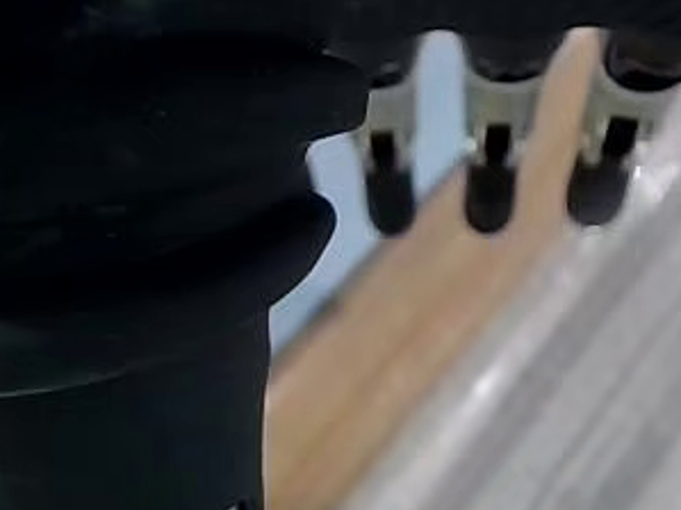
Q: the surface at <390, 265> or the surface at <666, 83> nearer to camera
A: Of the surface at <390, 265> and the surface at <666, 83>, nearest the camera position is the surface at <666, 83>.
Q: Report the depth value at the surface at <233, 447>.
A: The range from the camera to the surface at <233, 447> is 2.9 inches.
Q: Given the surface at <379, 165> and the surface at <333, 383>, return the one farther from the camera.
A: Depth comparison of the surface at <379, 165> and the surface at <333, 383>: the farther is the surface at <333, 383>.
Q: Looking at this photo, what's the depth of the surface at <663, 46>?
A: The camera sees the surface at <663, 46> at a depth of 3.7 inches.
